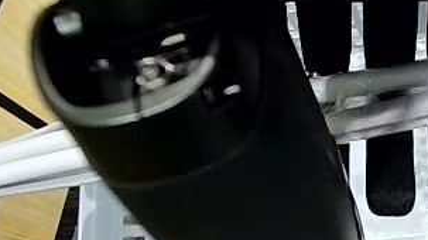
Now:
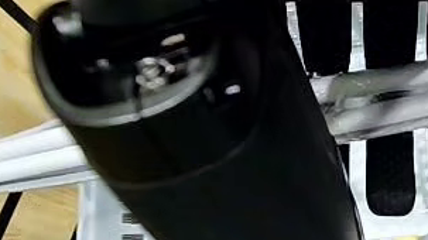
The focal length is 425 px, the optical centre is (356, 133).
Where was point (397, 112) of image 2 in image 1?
moved
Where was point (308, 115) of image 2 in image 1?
on the gripper
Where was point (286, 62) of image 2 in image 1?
on the gripper
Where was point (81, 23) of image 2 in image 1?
on the gripper
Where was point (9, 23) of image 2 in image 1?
out of view
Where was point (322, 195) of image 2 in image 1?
on the gripper
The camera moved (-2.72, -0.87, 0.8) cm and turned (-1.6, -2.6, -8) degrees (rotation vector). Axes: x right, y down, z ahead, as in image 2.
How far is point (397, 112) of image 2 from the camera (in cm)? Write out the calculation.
Same point in image 1: it moved, so can't triangulate
Estimated depth ≈ 10.0 cm
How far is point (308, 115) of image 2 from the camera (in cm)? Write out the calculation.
Same point in image 1: it moves with the camera, so can't triangulate
Estimated depth ≈ 7.1 cm
